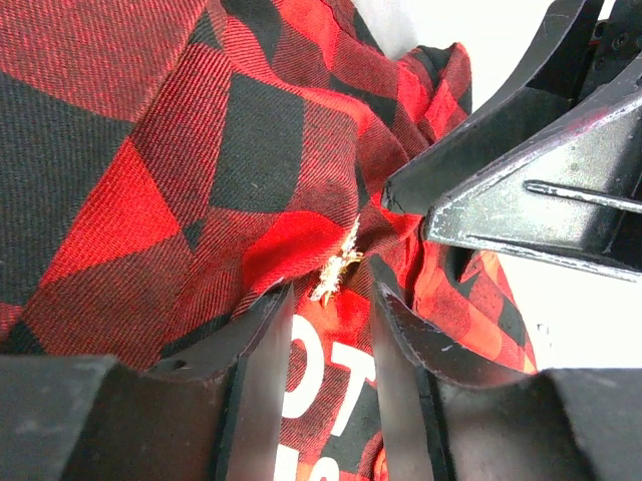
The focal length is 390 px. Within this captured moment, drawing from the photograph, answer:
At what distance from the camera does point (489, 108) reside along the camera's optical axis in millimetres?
163

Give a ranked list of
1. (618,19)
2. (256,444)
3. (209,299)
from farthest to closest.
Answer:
1. (618,19)
2. (209,299)
3. (256,444)

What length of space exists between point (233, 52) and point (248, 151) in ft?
0.13

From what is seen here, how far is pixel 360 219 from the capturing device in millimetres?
180

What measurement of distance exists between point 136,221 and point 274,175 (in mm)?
37

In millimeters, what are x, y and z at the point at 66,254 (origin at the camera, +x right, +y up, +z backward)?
(-55, -3, -82)

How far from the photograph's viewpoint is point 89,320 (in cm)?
8.7

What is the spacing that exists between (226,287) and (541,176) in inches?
4.15

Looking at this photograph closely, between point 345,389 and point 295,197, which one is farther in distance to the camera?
point 345,389

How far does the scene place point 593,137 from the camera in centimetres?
12.5

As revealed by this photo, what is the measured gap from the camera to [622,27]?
153 mm

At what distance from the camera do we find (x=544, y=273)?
56.9 centimetres

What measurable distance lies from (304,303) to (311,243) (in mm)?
44

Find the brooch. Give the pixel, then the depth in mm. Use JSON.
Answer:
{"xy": [338, 266], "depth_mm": 162}

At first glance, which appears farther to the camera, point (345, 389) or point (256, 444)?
point (345, 389)

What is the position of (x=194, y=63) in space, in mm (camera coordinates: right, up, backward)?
(-34, 45, -99)

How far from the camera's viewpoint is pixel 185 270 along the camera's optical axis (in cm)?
10.1

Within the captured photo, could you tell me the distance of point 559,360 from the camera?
0.68m
